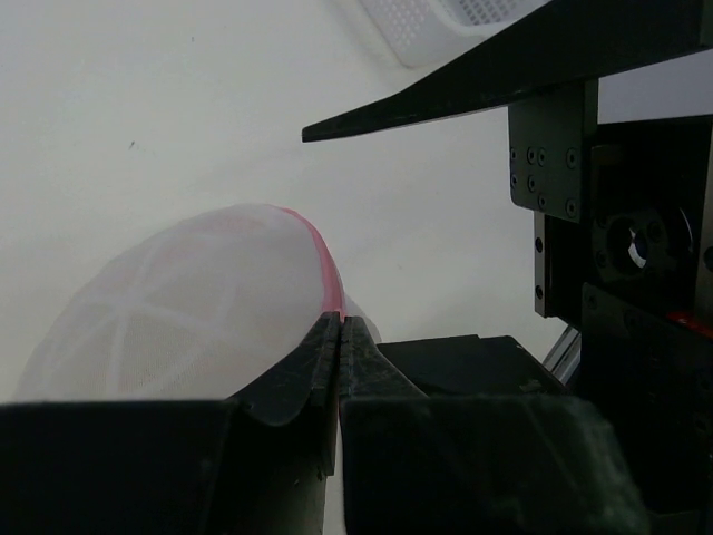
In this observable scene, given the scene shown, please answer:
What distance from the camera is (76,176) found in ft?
1.089

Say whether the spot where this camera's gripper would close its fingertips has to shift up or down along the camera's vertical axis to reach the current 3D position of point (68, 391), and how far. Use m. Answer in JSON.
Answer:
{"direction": "down", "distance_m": 0.059}

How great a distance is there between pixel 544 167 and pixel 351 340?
3.57 inches

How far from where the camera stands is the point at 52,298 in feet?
0.975

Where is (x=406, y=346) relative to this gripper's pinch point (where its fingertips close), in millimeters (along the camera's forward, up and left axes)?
(32, -14, -25)

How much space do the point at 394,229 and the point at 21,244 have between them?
327 mm

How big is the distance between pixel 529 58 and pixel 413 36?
0.493 m

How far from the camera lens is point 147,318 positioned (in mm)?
297

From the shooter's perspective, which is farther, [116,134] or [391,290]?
[391,290]

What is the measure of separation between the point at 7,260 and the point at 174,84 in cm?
21.1

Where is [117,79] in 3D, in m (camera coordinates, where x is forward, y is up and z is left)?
(0.376, 0.169, 0.211)

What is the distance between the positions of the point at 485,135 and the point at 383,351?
0.533 m

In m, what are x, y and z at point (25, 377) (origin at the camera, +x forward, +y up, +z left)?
(0.275, -0.066, 0.214)

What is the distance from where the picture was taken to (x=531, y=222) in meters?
0.608

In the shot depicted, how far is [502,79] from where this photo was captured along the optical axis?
11.1 cm

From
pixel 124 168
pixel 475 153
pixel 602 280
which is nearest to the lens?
pixel 602 280

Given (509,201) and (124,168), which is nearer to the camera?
(124,168)

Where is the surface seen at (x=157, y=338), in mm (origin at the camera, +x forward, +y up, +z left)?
(292, -43, 136)

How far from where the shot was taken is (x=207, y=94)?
41.7cm

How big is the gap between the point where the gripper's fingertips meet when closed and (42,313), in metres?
0.252

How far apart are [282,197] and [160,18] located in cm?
21.3

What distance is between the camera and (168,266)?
1.045 feet

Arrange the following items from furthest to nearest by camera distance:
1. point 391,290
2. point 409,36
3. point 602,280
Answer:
point 409,36 → point 391,290 → point 602,280

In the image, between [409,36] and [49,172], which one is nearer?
[49,172]

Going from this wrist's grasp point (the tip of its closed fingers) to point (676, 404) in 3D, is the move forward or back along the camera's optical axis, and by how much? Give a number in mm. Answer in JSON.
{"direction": "back", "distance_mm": 39}

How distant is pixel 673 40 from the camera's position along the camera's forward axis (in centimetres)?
8.0

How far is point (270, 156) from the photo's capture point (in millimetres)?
428
